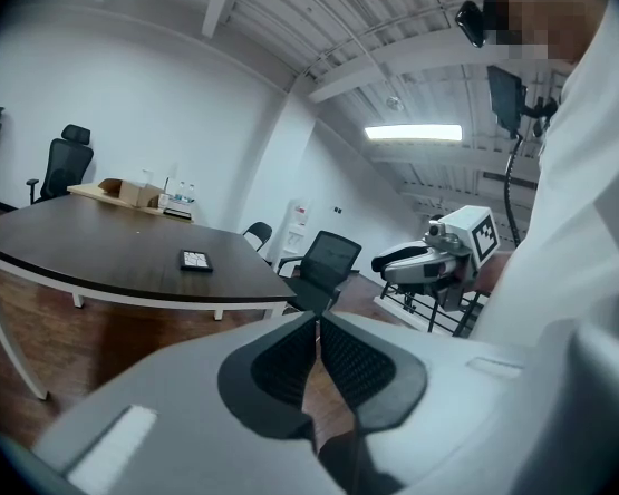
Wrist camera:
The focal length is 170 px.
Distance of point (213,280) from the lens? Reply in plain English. The scene depth at point (213,280) is 0.50 m.
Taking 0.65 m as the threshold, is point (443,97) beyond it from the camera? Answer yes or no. Yes
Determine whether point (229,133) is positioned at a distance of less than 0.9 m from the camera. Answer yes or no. No
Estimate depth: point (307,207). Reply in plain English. Point (307,207) lies at roughly 2.37 m from the camera.
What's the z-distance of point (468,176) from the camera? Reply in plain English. Relative to the camera, point (468,176) sits at a depth of 2.32 m.
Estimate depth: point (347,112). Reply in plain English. Along the camera's viewing axis, point (347,112) is 2.16 m out.
